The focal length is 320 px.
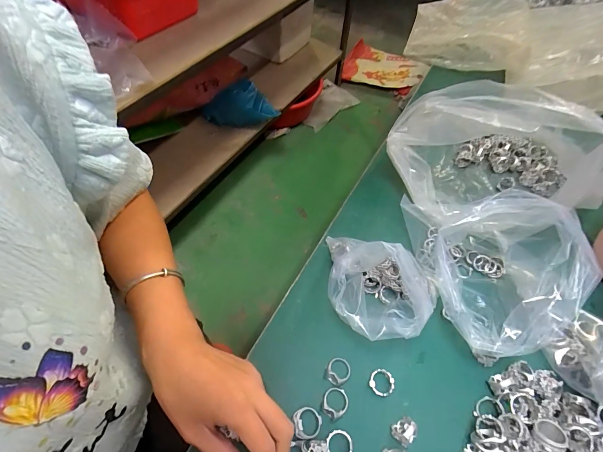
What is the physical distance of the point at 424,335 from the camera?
348 mm

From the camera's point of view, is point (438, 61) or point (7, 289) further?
point (438, 61)

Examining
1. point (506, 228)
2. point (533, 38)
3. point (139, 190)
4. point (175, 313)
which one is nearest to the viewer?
point (175, 313)

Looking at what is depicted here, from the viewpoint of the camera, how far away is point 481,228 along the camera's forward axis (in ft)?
1.289

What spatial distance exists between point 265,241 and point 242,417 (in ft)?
3.158

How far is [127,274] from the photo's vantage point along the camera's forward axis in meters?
0.300

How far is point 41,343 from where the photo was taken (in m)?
0.163

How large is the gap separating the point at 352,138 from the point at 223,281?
845 mm

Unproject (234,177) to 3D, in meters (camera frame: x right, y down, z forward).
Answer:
(-0.271, -0.199, 1.300)

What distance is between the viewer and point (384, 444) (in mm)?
288

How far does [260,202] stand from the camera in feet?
4.000

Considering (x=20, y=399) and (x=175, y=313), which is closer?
(x=20, y=399)

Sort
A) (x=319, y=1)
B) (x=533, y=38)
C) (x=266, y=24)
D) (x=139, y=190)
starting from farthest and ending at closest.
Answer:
(x=319, y=1)
(x=266, y=24)
(x=533, y=38)
(x=139, y=190)

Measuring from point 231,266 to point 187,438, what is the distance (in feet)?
3.073

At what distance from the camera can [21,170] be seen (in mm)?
175

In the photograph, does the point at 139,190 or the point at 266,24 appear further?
the point at 266,24

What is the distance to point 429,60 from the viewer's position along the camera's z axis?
632mm

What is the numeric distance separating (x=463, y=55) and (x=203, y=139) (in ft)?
2.842

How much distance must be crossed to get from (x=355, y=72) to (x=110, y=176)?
4.978 ft

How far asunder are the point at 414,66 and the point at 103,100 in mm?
1591

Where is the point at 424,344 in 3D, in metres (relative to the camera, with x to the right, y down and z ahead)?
(0.132, 0.128, 0.344)

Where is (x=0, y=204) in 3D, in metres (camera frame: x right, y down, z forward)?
(-0.146, -0.010, 0.155)

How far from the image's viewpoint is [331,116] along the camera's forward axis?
149.2cm
